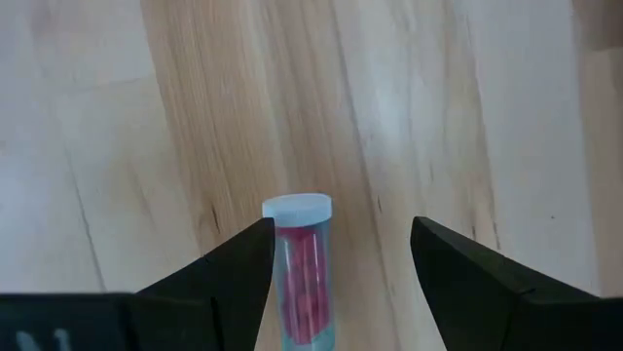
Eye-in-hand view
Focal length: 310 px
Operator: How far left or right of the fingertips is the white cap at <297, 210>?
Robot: 1.7 centimetres to the left, more or less.
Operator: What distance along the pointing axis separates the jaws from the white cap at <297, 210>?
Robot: The white cap at <297, 210>: 0.6 centimetres.
